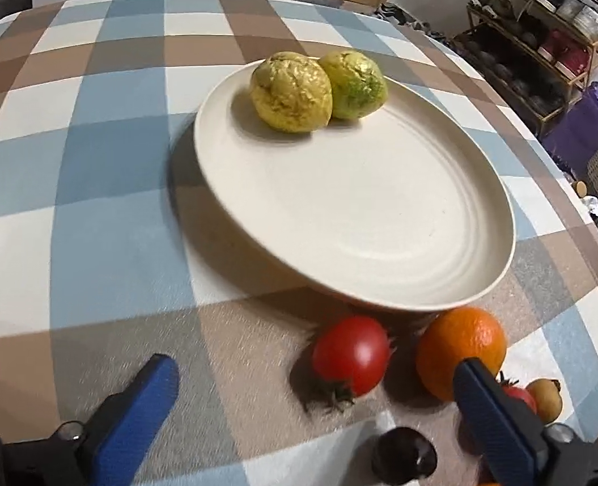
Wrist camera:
- the surface at (236, 362) depth: 14.1cm
- the surface at (113, 38) depth: 26.3cm
- the surface at (596, 401) depth: 17.6cm
- the surface at (40, 435) depth: 9.8cm
- the surface at (531, 381) depth: 17.2cm
- the surface at (522, 246) depth: 24.2cm
- est. distance the surface at (522, 246) to the surface at (596, 401): 14.6cm
- the surface at (582, 73) distance from viewpoint: 101.9cm
